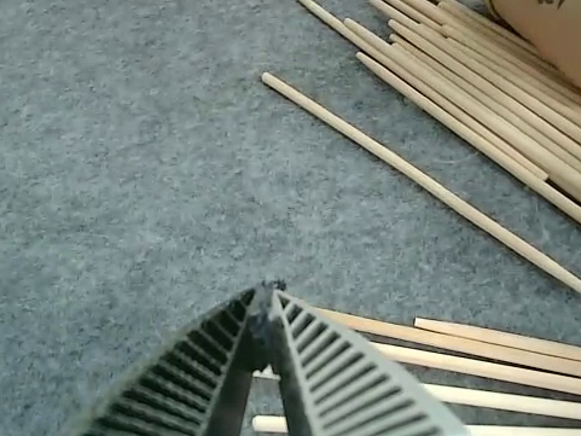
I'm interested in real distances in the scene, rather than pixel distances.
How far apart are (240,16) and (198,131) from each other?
9.9cm

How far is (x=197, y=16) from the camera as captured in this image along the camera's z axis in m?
0.35

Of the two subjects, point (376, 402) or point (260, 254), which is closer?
point (376, 402)

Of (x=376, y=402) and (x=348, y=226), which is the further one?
(x=348, y=226)

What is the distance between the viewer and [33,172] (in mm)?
286

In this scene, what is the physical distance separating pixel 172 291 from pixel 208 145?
0.280ft

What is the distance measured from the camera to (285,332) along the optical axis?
114 millimetres

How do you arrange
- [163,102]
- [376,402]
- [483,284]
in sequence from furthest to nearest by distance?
[163,102], [483,284], [376,402]

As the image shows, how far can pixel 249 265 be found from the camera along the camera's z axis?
24.5 centimetres

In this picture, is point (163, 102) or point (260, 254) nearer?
point (260, 254)

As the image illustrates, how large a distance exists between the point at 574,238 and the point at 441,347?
8.2cm

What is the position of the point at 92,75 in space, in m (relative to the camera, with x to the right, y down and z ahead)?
(-0.118, -0.085, 0.326)

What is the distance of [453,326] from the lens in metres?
0.22

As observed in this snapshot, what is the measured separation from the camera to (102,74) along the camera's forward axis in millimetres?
326

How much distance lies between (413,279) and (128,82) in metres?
0.20

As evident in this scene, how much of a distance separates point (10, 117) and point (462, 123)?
0.25 m

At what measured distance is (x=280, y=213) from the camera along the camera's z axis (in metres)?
0.26

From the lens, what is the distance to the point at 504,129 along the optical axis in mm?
271

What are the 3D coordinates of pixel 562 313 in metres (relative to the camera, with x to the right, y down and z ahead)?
(0.110, 0.039, 0.223)

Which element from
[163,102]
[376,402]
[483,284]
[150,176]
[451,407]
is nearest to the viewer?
[376,402]

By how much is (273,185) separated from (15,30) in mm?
219

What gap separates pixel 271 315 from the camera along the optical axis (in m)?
0.12

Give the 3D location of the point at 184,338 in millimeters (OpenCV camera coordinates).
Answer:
(-22, 25, 112)
